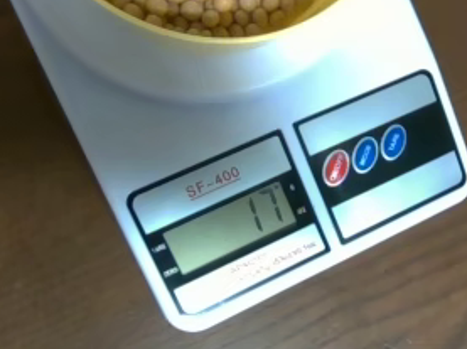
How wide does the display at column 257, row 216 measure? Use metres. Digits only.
0.018
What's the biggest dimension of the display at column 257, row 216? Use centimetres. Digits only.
5.1
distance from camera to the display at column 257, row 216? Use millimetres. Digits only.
224
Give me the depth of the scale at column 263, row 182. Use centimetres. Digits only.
22.4
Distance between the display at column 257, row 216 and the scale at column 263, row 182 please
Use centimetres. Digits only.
1.4
